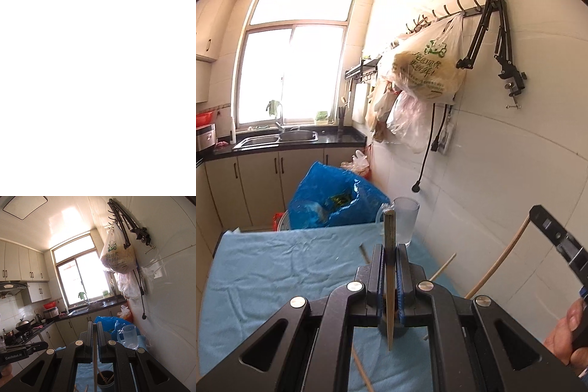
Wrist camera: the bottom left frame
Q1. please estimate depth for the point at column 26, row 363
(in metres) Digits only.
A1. 0.642

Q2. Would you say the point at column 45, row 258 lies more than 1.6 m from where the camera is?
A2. Yep

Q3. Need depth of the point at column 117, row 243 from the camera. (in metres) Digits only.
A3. 0.501

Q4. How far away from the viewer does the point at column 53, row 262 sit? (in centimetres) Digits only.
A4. 215.5

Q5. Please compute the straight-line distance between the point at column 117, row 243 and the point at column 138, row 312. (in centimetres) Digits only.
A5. 67.4

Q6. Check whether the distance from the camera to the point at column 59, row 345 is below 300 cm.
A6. Yep

